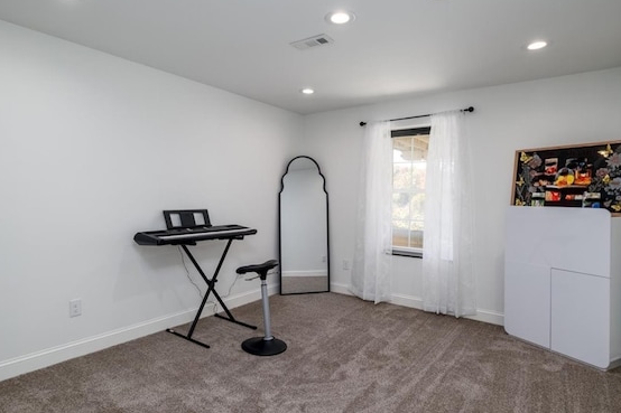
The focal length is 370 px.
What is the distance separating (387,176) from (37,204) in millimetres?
3420

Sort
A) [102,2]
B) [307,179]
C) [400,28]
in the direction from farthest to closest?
[307,179] → [400,28] → [102,2]

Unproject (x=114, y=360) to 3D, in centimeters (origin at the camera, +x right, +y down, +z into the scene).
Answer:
(-148, 117, 274)

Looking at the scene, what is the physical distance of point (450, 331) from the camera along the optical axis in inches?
140

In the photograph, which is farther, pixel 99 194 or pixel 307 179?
pixel 307 179

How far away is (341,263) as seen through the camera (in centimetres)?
489

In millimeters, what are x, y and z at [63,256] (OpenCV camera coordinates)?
(-1842, 375, 2671)

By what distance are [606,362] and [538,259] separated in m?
0.83

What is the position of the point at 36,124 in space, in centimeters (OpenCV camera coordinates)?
(-195, -58, 251)

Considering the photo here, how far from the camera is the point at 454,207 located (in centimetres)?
395

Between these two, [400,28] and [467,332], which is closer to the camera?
[400,28]

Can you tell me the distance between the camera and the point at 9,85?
2374 mm

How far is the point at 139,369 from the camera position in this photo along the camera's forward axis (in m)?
2.63

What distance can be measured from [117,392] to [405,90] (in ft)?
12.1

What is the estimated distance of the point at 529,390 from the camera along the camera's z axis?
99.8 inches

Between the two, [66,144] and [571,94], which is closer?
[66,144]

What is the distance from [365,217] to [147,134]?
8.59 ft

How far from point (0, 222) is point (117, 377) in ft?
4.29

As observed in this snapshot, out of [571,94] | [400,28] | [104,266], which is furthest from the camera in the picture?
[571,94]

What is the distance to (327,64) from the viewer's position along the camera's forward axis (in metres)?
3.14

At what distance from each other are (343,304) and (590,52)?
10.6ft

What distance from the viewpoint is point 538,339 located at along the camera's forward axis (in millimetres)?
3215

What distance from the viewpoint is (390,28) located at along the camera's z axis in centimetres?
247
